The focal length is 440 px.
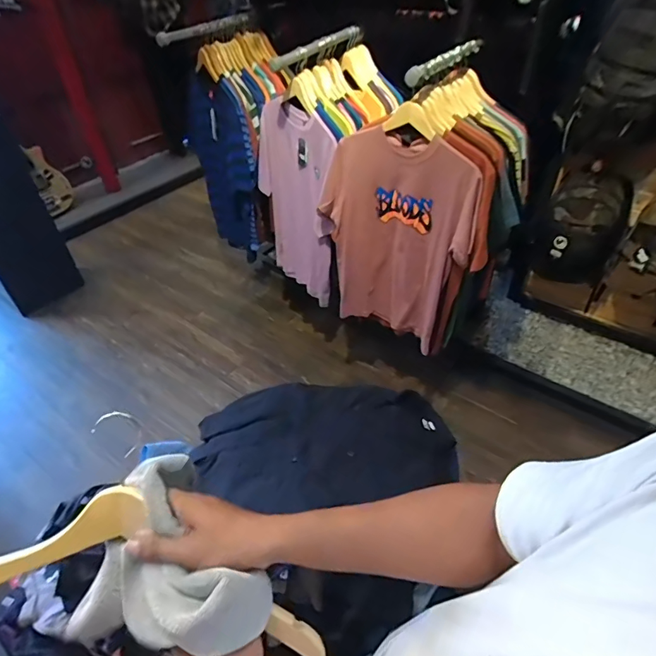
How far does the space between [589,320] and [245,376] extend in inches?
63.01

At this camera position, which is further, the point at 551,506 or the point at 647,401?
the point at 647,401

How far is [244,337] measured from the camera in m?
2.24

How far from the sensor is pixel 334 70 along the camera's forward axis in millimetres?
1506

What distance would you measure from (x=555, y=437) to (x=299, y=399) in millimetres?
1132

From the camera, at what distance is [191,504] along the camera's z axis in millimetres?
426

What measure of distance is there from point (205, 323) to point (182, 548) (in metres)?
1.97

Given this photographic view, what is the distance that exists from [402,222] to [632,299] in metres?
1.06

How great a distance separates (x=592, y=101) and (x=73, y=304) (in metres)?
2.55

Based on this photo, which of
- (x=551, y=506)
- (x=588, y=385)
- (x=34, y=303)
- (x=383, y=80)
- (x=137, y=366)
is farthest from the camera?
(x=34, y=303)

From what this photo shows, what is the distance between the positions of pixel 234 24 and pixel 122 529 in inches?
78.99

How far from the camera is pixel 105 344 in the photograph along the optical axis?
7.263 ft

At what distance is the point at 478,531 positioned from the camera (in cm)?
41.2

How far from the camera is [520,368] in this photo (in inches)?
74.98

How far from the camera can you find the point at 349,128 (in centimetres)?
143.8

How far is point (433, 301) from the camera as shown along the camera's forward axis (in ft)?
4.79

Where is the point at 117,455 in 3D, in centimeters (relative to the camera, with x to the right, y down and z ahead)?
(-81.6, 49.5, 169.6)

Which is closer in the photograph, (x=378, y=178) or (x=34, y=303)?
(x=378, y=178)

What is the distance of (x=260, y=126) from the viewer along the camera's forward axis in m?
1.72

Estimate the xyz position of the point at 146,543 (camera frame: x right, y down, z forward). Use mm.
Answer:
(-168, 199, 403)

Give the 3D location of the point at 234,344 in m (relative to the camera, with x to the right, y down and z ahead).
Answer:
(-0.471, 0.085, 2.207)

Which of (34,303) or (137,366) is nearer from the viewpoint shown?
(137,366)

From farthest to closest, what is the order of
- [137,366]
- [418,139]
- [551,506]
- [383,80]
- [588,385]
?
[137,366], [588,385], [383,80], [418,139], [551,506]
